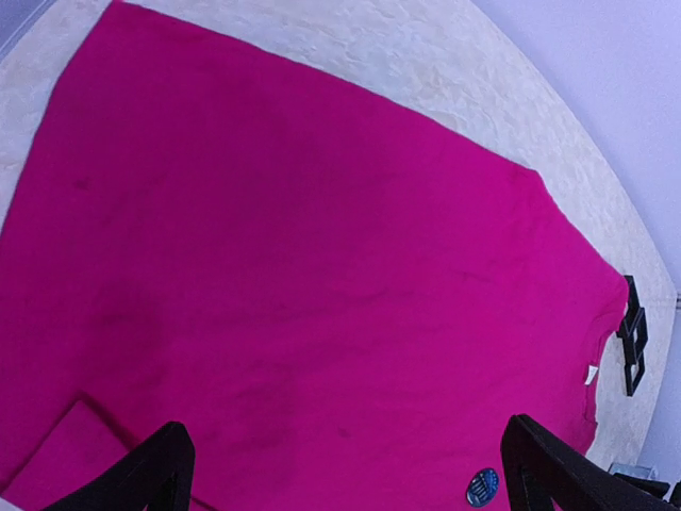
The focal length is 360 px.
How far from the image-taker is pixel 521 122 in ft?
1.196

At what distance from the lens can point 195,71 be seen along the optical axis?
22.6 centimetres

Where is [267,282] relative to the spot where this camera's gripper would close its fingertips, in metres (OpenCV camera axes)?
(-0.047, -0.033, 0.147)

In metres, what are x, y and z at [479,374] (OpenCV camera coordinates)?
(0.128, 0.111, 0.310)

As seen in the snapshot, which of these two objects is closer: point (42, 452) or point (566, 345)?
point (42, 452)

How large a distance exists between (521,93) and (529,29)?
0.297 ft

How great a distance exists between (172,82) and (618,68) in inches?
19.12

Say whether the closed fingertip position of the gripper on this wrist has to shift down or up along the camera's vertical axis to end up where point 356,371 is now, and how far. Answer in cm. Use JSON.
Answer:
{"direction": "down", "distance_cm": 3.4}

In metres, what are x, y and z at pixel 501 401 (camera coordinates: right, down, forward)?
(0.160, 0.147, 0.321)

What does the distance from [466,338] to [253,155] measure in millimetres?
228

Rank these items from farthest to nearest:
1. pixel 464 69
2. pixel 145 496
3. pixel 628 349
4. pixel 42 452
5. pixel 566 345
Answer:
pixel 628 349, pixel 566 345, pixel 464 69, pixel 42 452, pixel 145 496

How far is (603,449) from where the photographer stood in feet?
1.436

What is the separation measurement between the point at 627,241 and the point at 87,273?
2.223ft

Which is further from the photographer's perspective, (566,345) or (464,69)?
(566,345)

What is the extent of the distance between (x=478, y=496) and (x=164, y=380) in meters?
0.315

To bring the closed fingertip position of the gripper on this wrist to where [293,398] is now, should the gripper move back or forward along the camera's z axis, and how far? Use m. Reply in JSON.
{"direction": "forward", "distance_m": 0.147}

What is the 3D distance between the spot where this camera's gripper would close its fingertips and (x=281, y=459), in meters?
0.172

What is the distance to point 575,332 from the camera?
381 mm

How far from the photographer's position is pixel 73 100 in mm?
189

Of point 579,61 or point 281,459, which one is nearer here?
point 281,459

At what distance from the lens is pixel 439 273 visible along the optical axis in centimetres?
29.6

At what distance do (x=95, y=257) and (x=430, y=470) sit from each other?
311 millimetres

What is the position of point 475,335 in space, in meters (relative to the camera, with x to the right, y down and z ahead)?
(0.120, 0.074, 0.309)

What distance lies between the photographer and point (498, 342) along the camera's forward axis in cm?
32.1

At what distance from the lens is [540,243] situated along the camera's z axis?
0.351 metres

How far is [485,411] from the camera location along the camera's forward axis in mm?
312

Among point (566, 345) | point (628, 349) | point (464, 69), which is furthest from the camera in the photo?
point (628, 349)
